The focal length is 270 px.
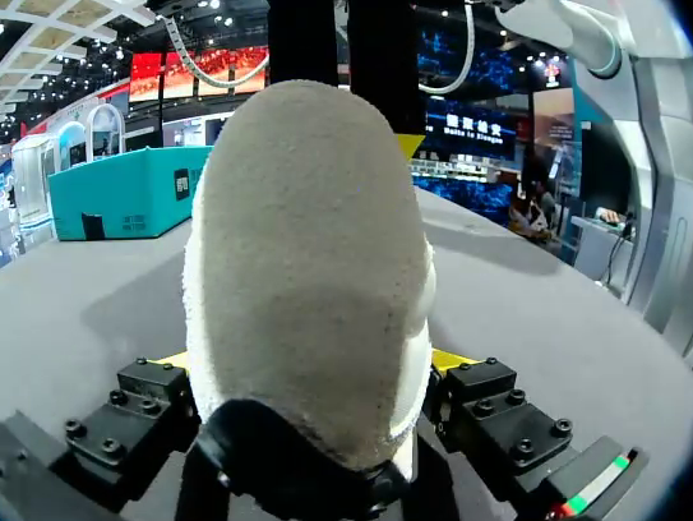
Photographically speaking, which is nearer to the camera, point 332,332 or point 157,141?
point 332,332

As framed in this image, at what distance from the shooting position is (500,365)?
71mm

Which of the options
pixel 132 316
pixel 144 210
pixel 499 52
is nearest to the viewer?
pixel 132 316

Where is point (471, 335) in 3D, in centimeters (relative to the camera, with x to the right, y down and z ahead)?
(9.0, 5.3, 17.3)

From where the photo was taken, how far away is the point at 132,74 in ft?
9.71

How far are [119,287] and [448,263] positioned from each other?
1.176ft

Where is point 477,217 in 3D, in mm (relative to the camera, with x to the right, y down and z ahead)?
(282, -89, 525)

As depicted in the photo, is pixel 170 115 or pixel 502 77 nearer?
pixel 502 77

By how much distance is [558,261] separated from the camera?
0.31 meters

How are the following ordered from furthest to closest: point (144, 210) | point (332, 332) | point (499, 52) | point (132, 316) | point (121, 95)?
point (121, 95), point (499, 52), point (144, 210), point (132, 316), point (332, 332)

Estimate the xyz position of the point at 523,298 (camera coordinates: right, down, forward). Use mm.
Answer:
(172, 37, 218)

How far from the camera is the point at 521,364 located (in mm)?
140

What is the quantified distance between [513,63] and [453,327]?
12.120 ft

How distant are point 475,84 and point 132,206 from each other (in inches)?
121.28

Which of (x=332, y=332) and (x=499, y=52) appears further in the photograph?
(x=499, y=52)

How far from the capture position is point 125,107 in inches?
126.28

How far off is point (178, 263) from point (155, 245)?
0.10m

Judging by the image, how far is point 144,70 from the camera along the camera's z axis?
302.9 cm

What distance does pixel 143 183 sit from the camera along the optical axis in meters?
0.31

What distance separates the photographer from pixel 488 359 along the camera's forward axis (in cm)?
7.5

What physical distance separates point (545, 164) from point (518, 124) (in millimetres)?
588

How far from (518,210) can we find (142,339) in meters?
3.53

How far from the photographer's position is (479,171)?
250.3 cm
